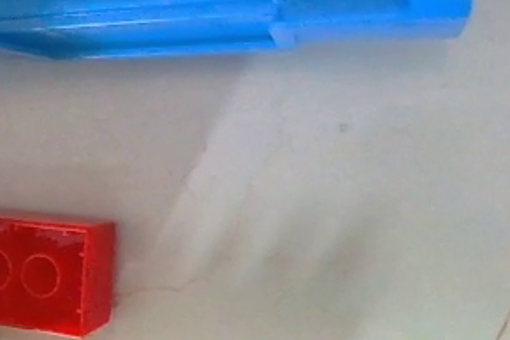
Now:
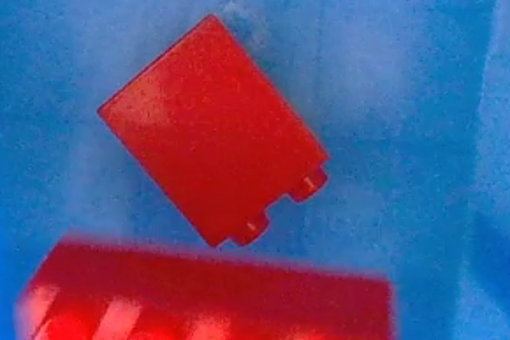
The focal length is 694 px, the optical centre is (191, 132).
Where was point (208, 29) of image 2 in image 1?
out of view
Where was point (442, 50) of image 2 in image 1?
out of view
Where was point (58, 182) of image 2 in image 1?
out of view
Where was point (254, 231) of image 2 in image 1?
out of view
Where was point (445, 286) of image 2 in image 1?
out of view
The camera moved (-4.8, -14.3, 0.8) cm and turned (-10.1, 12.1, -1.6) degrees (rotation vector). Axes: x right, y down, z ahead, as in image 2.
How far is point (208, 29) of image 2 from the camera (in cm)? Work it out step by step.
In image 1: out of view, so can't triangulate
Estimated depth ≈ 14.0 cm
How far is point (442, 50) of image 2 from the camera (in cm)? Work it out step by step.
In image 1: out of view, so can't triangulate
Estimated depth ≈ 16.9 cm
